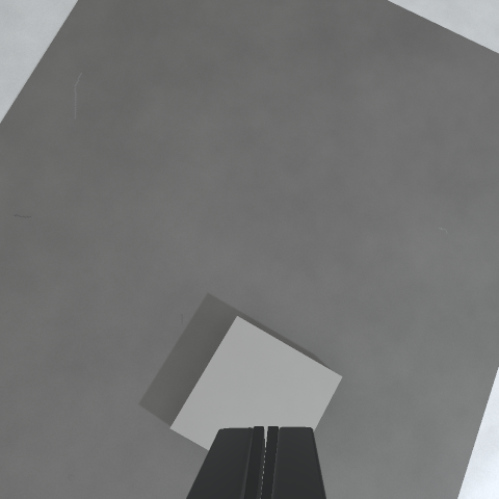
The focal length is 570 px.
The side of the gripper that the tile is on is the left.
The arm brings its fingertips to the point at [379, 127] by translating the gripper 0.055 metres right, 0.011 metres up and 0.280 metres forward.
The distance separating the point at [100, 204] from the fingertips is 0.252 metres.
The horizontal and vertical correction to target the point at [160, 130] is 0.082 metres left and 0.014 metres up.
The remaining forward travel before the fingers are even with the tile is 0.166 metres.
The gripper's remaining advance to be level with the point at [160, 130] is 0.256 metres.
